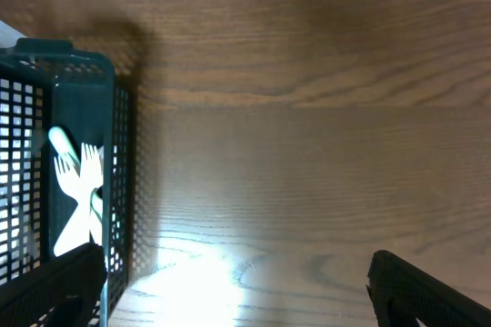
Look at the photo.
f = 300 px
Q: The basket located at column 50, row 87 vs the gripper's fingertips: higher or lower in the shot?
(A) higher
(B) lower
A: A
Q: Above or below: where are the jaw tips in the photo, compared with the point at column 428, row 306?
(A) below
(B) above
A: B
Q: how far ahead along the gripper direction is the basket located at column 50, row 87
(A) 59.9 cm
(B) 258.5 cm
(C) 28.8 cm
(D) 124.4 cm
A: C
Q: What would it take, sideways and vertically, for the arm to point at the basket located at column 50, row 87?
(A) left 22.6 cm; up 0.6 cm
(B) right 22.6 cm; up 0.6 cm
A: A
